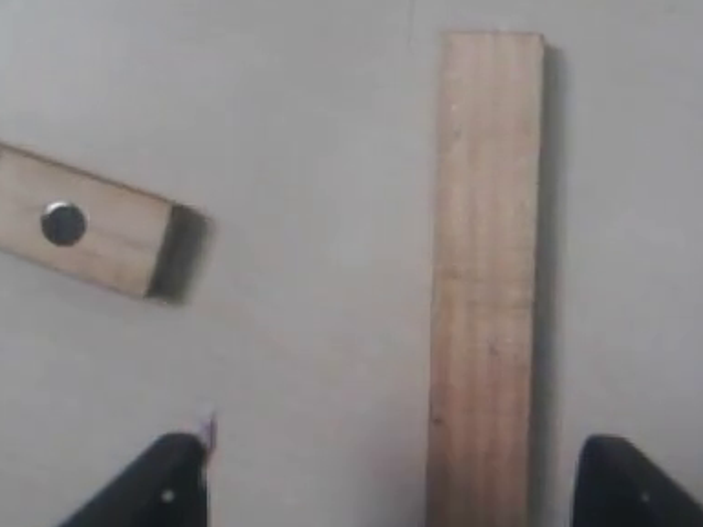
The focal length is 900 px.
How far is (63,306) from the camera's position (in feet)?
0.542

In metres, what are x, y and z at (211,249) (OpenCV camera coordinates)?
(-0.025, -0.002, 0.163)

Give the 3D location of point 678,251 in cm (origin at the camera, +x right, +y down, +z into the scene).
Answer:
(5.7, -0.2, 15.5)

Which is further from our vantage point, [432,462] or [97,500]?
[432,462]

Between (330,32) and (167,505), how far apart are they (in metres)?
0.093

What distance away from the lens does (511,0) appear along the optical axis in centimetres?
15.7

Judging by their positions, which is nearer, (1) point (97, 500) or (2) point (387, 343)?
(1) point (97, 500)

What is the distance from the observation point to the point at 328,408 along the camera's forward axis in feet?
0.526

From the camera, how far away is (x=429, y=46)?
15.9 centimetres

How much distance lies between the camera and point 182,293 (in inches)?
6.42

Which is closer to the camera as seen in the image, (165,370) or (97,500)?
(97,500)

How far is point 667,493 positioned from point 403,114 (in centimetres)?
8.4

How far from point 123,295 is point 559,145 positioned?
3.22 inches

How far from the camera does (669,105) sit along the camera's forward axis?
0.155m

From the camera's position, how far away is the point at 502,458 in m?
0.154

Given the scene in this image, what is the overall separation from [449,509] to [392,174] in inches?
2.32

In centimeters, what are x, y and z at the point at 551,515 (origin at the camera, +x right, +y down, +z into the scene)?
(3.5, 4.4, 15.8)

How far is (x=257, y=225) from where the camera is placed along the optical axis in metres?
0.162

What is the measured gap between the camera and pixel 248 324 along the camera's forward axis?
0.162 metres

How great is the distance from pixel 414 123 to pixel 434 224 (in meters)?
0.018

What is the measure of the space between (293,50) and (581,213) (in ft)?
0.192
